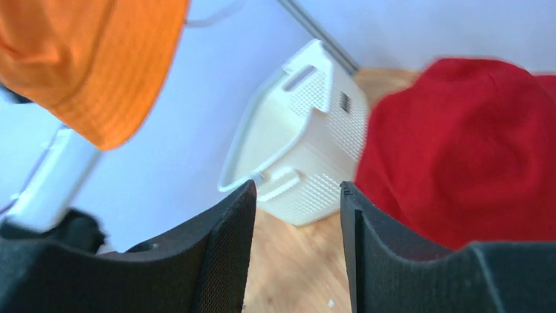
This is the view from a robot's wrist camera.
The red hat, left of the hand or right of it? Use a full sentence.
Answer:
To grasp the red hat, the jaws have to slide right.
Would moving the gripper 7 centimetres in its pointing direction leave it still before the red hat? (yes/no)
Answer:
no
